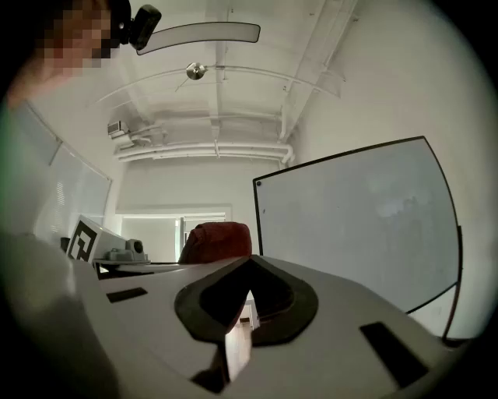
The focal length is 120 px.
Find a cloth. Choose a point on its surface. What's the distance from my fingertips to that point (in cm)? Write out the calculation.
Where the fingertips would meet: at (243, 253), depth ≈ 10.7 cm
Cloth: at (218, 241), depth ≈ 13.0 cm
Forward = object depth - fingertip depth = 13.0 - 10.7 = 2.3 cm
Right of the fingertips ≈ -3.1 cm
Down from the fingertips ≈ -0.1 cm
Distance = √(forward² + right² + down²) = √(2.3² + (-3.1)² + (-0.1)²) = 3.9 cm
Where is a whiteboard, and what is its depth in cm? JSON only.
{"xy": [357, 219], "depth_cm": 41.0}
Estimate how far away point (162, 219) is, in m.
1.761
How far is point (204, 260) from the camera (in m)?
0.119
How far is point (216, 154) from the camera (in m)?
1.907
